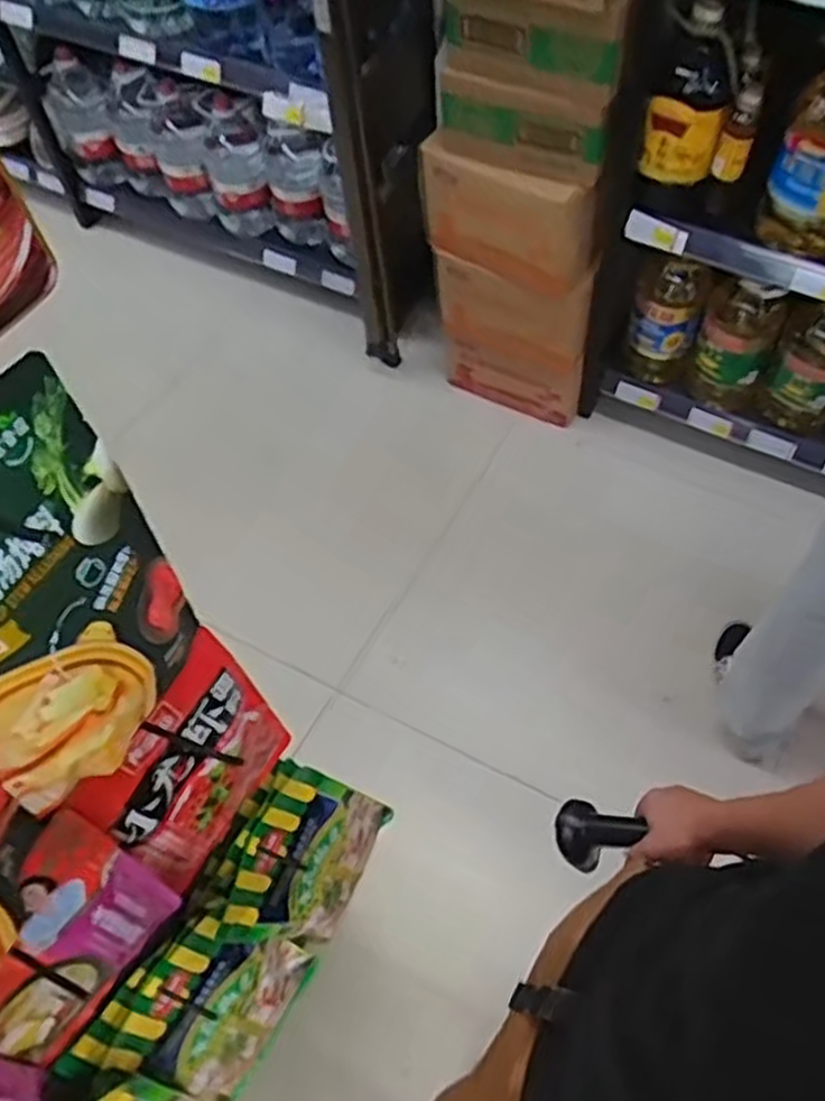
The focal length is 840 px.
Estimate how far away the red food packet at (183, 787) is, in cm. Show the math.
Opposite edges: (251, 679), (121, 848)
Physical size ≈ 18.3 cm
Size in the image = sqrt((251 - 121)^2 + (848 - 679)^2) = 213 px
Distance from the camera = focal length * physical size / size in the image = 840 * 18.3 / 213 = 72.2 cm
